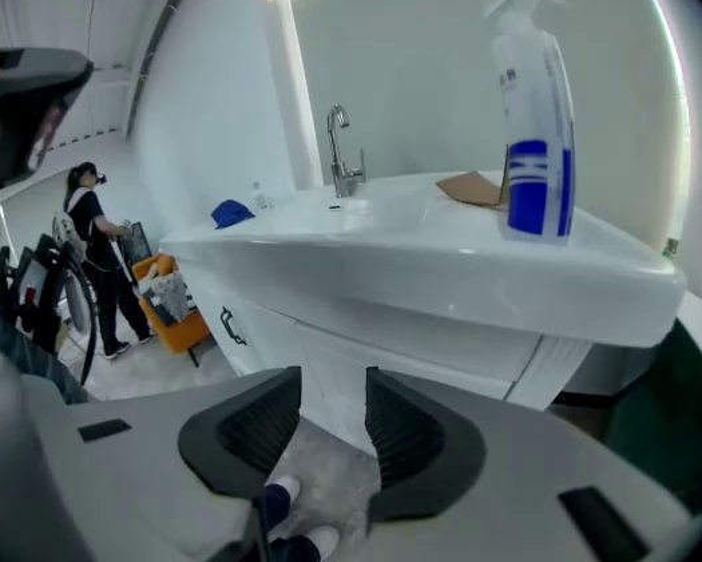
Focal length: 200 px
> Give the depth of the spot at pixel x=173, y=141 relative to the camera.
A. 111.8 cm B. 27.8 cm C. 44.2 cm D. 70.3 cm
A.
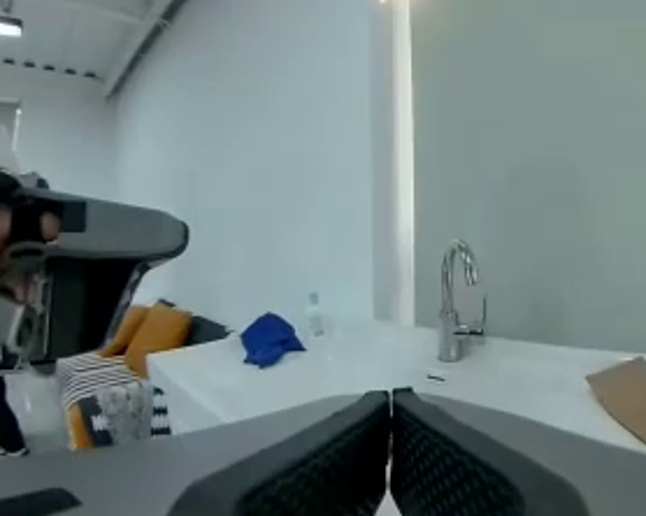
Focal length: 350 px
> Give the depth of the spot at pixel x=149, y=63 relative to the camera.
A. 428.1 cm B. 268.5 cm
B.
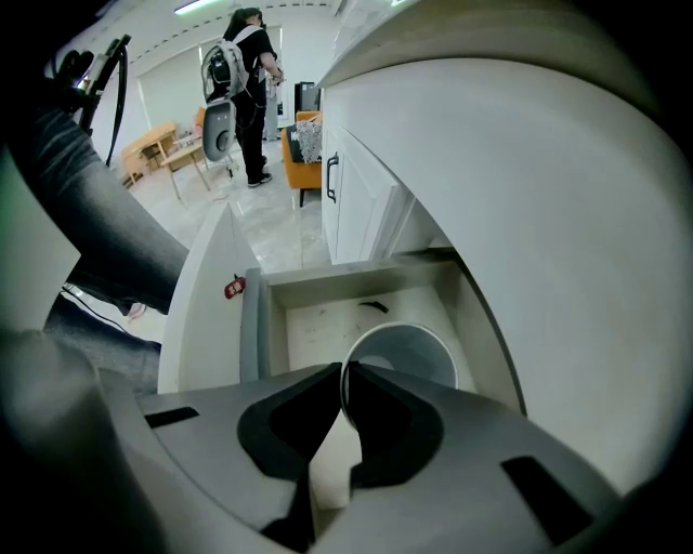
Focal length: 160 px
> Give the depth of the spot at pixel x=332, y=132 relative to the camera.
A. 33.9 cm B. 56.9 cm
A.
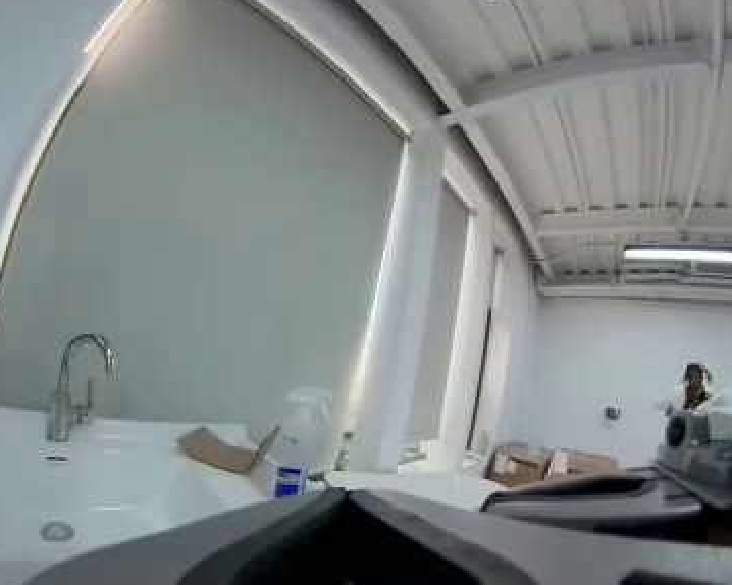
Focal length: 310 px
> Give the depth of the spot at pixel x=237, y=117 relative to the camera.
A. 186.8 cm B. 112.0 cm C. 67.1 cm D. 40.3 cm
B.
